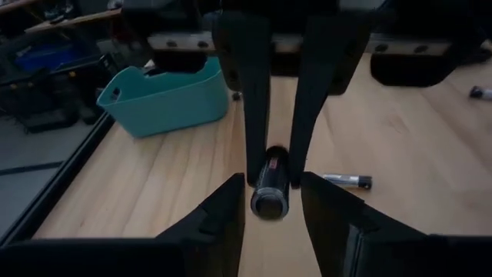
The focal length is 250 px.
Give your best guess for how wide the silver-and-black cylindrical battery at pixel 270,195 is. 13 millimetres
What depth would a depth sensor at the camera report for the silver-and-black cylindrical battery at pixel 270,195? 90 millimetres
